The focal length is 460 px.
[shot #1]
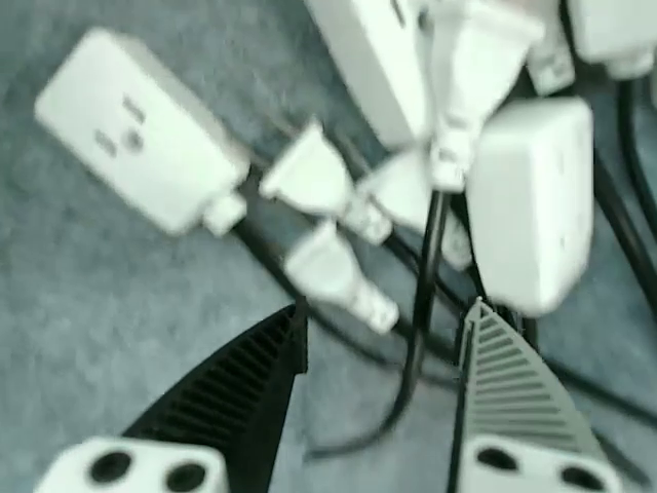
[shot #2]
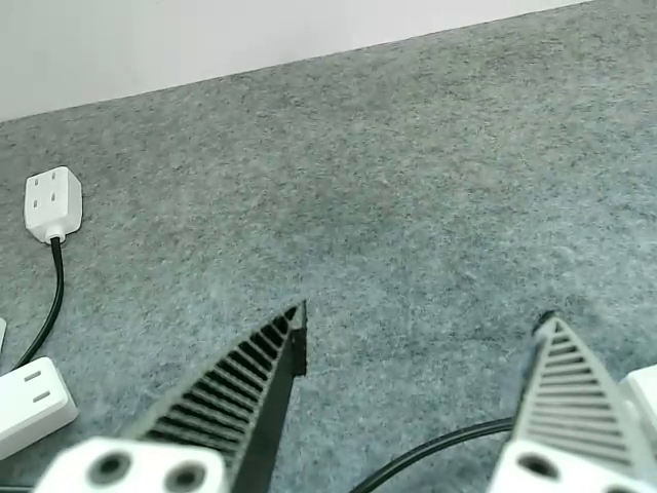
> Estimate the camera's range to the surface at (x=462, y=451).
approx. 0.185 m
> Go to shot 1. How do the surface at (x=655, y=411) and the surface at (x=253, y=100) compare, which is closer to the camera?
the surface at (x=253, y=100)
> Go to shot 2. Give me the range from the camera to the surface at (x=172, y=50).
approx. 0.395 m
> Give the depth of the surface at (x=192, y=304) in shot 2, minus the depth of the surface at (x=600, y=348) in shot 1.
0.097 m
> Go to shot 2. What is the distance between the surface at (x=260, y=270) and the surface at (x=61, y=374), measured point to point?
approx. 0.112 m
